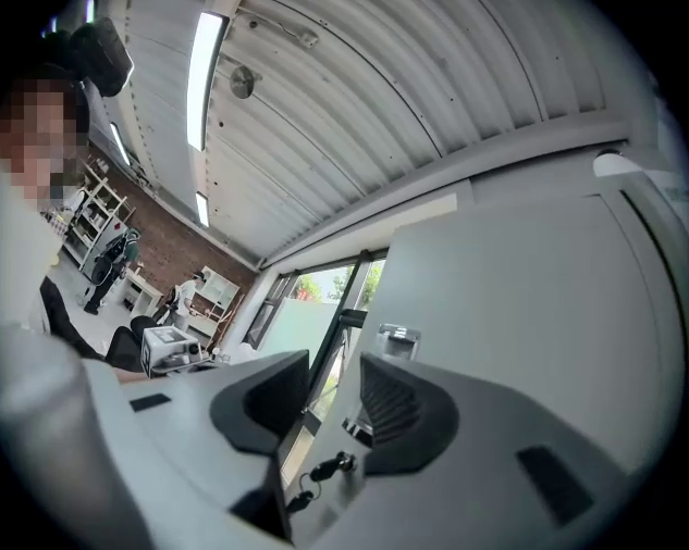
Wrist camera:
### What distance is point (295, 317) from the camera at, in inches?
I'd say 82 in.

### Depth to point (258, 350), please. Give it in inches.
The camera is 91 in from point (258, 350).

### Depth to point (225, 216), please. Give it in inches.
Depth: 109 in.

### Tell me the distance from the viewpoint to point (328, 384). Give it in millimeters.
1196 mm or so.

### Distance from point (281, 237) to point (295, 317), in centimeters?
approx 146 cm

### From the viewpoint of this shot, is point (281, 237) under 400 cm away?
Yes

